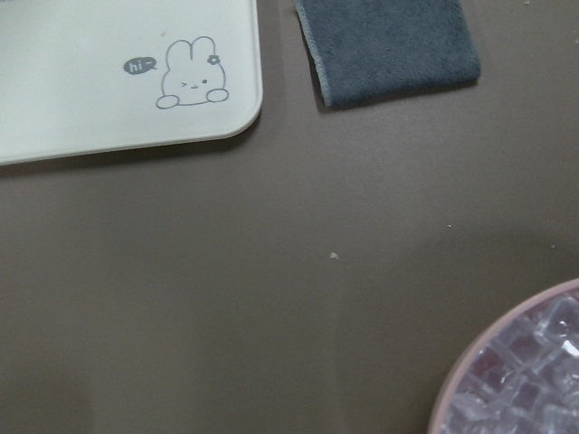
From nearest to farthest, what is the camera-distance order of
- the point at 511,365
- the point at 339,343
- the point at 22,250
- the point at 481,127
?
1. the point at 511,365
2. the point at 339,343
3. the point at 481,127
4. the point at 22,250

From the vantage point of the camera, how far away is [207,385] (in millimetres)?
267

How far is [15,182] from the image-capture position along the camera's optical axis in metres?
0.318

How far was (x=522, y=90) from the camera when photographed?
28.5cm

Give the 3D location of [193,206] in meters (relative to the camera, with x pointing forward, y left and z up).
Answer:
(0.295, 0.069, 0.006)

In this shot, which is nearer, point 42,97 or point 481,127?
point 481,127

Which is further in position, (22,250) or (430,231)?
(22,250)

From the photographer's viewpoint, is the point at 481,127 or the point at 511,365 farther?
the point at 481,127

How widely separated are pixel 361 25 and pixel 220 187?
153mm

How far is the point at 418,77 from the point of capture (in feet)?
0.950

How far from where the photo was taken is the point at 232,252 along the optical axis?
0.285 meters

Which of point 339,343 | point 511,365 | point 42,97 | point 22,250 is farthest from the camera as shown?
point 42,97

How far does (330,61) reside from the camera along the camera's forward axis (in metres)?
0.295

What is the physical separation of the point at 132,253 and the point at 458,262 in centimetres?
21.9

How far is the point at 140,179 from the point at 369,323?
190mm

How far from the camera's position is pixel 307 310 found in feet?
0.886

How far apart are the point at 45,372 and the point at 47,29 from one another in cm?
27.0

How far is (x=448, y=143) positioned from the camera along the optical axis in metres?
0.283

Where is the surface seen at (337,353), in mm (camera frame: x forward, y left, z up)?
(262, -30, -87)

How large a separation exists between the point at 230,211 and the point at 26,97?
7.67 inches

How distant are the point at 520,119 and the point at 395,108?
83mm

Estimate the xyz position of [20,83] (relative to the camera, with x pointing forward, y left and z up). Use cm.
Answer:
(33.5, 21.7, 10.6)

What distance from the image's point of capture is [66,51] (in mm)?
337
